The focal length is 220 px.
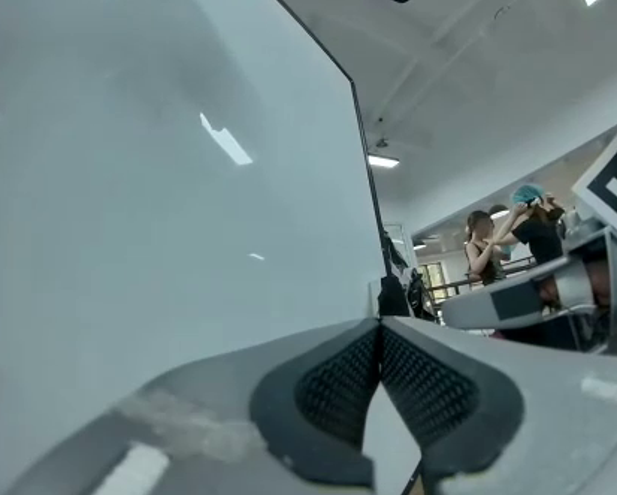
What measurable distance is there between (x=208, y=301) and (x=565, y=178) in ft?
16.956

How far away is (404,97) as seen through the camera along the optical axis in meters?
2.678

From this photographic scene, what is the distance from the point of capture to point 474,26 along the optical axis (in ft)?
4.503

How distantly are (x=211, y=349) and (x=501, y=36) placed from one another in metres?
3.739

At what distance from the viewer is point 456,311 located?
0.435 feet

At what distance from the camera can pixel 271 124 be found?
0.807 ft

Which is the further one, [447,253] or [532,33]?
[447,253]

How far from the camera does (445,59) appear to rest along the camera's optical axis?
6.249 feet

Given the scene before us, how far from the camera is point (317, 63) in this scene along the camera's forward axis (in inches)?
15.13

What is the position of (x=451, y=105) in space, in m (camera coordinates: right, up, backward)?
(2.221, 2.244, -2.606)

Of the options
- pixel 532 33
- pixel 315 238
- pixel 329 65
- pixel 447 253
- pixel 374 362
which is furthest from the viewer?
pixel 447 253

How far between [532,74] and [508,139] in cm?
107.3

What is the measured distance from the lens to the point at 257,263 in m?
0.199

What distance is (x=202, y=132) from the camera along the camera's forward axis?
177mm

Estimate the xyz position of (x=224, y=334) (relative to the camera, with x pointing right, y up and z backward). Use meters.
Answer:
(-0.060, -0.062, -0.162)

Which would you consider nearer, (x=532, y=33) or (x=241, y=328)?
(x=241, y=328)

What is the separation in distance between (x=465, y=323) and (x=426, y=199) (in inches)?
174.04

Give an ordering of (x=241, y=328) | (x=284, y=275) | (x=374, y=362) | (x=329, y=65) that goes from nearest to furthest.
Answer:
(x=374, y=362)
(x=241, y=328)
(x=284, y=275)
(x=329, y=65)

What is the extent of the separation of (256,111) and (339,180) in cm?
16.7

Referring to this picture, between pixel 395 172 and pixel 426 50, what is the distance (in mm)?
2715

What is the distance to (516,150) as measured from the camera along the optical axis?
2.105 metres

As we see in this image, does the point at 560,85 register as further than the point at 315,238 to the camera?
Yes

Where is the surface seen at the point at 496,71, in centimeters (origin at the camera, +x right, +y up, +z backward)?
(259.7, 248.4, -181.7)
